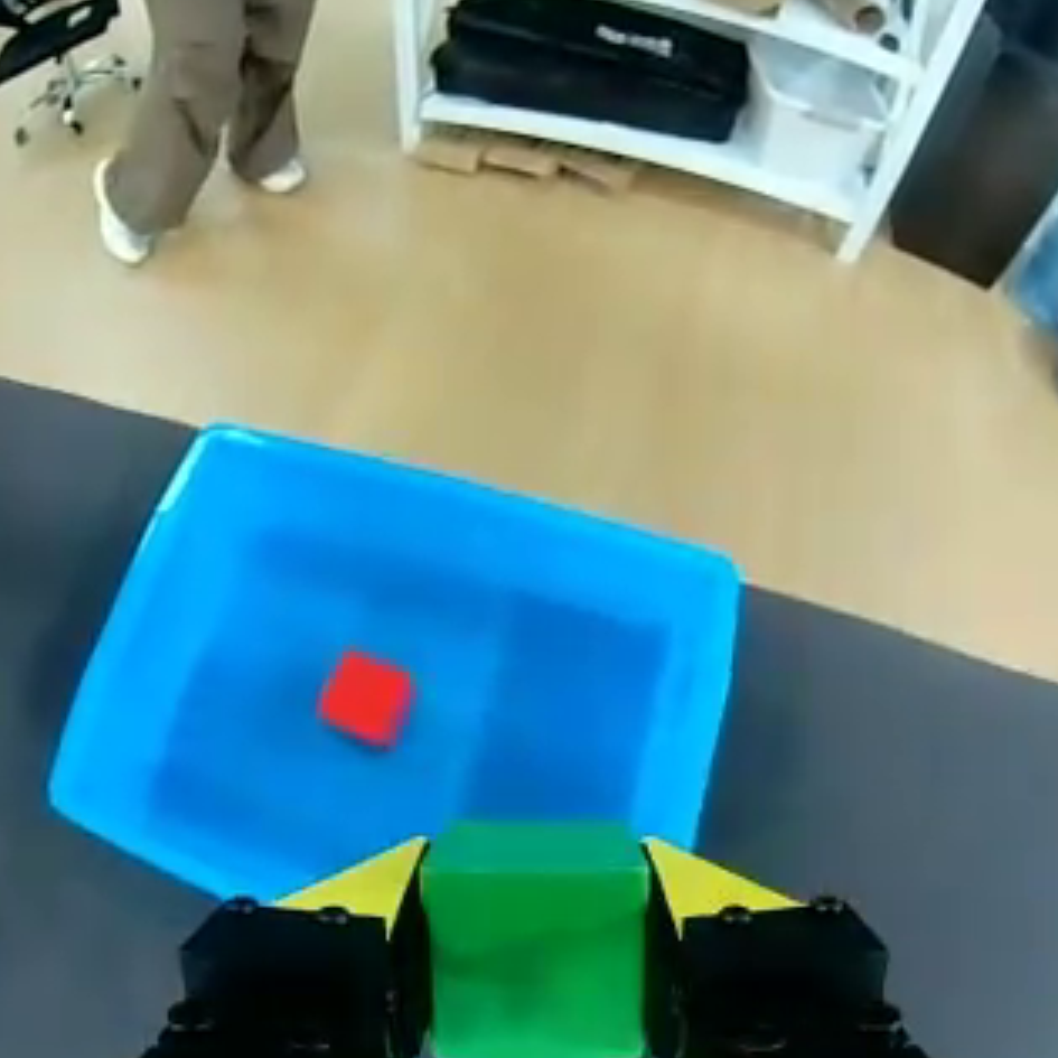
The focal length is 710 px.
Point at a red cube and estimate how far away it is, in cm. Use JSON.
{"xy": [364, 696], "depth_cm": 26.9}
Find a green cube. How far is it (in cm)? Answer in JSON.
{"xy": [532, 948], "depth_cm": 9.6}
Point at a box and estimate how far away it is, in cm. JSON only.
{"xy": [481, 508], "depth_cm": 26.3}
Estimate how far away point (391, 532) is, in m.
0.295
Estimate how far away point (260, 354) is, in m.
1.234
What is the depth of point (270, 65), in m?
1.117
